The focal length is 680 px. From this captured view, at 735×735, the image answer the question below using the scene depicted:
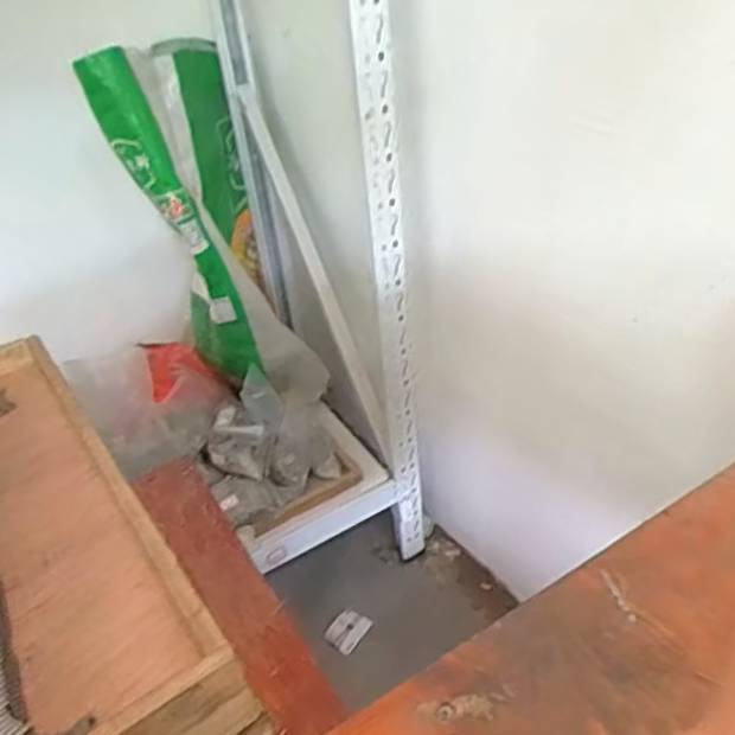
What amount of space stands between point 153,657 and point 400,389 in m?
0.75

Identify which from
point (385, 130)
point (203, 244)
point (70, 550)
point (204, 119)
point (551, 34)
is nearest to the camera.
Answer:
point (70, 550)

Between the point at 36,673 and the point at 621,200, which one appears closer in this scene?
the point at 36,673

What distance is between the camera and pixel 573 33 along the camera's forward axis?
66.3cm

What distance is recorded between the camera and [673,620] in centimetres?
35.8

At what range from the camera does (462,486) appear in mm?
1202

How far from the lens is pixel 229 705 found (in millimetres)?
343

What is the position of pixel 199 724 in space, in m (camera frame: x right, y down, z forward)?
(-0.083, 0.176, 0.336)

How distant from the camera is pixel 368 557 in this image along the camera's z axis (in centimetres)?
132.8

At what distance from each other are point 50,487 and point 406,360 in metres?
0.67

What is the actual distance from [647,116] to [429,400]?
1.871ft

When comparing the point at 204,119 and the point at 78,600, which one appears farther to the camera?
the point at 204,119

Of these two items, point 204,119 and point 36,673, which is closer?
point 36,673

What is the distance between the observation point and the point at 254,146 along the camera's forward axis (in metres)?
1.24

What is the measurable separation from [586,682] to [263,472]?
0.88 meters

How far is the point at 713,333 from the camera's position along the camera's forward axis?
0.65 metres

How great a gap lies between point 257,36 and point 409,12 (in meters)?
0.46

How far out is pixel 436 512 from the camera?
4.173 feet

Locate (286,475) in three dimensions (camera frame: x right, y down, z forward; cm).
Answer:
(-14.2, 18.9, 119.0)

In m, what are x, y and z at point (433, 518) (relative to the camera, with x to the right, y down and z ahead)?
(0.123, 0.283, 1.278)

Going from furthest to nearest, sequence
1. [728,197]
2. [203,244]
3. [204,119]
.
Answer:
[204,119], [203,244], [728,197]

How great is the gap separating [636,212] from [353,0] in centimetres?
38.4

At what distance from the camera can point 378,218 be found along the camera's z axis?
35.49 inches
